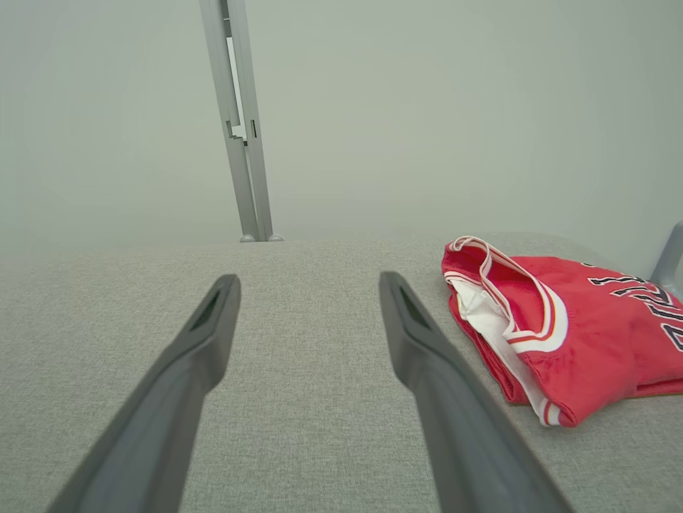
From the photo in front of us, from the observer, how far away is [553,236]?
546 millimetres

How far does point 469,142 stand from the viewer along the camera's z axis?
0.744m

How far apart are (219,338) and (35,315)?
1.377 feet

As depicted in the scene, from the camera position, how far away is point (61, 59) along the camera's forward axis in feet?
2.045

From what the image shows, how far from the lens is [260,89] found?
0.672 metres

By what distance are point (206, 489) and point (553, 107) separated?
32.77 inches

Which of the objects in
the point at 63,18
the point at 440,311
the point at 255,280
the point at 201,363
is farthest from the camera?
the point at 63,18

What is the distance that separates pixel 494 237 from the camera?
0.535 metres

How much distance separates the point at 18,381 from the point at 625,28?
102.5 cm

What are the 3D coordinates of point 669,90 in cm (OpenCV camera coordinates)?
(62.6, -31.8, 71.7)

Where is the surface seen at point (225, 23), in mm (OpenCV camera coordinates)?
(-213, -433, 621)

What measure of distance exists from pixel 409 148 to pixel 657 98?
0.478m

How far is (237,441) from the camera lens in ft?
0.791

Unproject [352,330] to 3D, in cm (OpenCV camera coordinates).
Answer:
(1.0, 7.1, 33.6)

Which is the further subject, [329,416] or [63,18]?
[63,18]

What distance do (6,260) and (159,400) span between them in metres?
0.661

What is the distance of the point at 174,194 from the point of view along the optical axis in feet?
2.542

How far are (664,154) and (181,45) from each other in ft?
3.283

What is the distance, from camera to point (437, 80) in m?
0.683

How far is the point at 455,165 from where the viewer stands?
76.7 cm

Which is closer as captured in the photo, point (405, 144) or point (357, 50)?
point (357, 50)

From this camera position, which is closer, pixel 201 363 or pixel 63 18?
pixel 201 363

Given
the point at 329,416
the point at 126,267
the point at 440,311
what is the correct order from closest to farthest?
the point at 329,416, the point at 440,311, the point at 126,267
